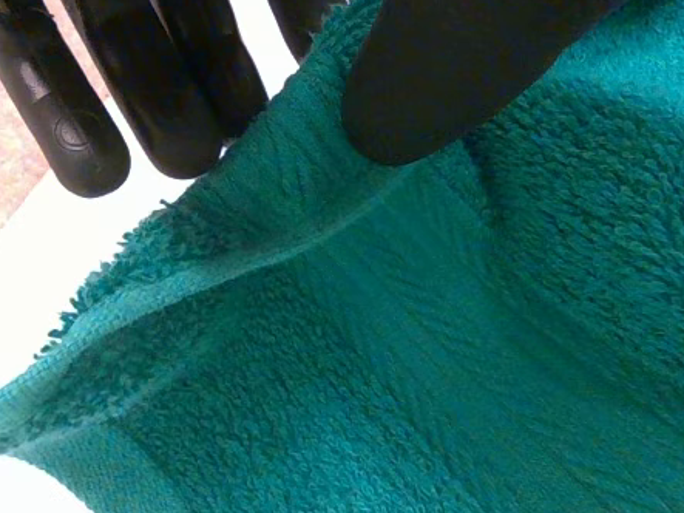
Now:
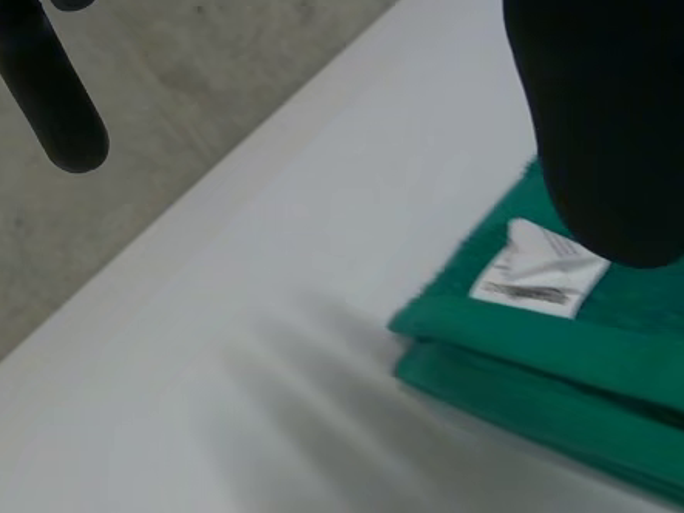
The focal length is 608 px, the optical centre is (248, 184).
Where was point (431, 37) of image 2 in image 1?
out of view
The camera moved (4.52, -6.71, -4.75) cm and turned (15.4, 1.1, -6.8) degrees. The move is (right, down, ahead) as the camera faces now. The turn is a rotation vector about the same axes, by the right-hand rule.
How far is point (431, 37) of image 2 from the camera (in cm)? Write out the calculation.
Same point in image 1: out of view, so can't triangulate
Depth by eye: about 58.8 cm
